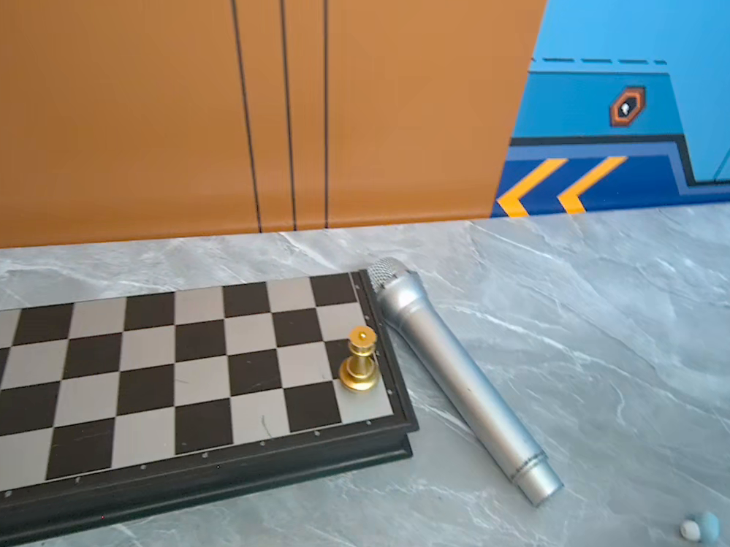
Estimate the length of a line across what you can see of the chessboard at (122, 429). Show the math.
Actual size ≈ 16.1 cm
Endpoints: (95, 300), (141, 515)
Apparent size = √((141 − 95)² + (515 − 300)²) = 220 px
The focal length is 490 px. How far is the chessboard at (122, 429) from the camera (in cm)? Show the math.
Depth = focal length × actual size / apparent size = 490 × 16.1 / 220 = 35.9 cm
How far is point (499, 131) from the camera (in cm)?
53.2
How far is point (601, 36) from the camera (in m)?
0.489
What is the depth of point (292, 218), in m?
0.542
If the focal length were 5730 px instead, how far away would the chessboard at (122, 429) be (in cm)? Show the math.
Depth = focal length × actual size / apparent size = 5730 × 16.1 / 220 = 419.3 cm
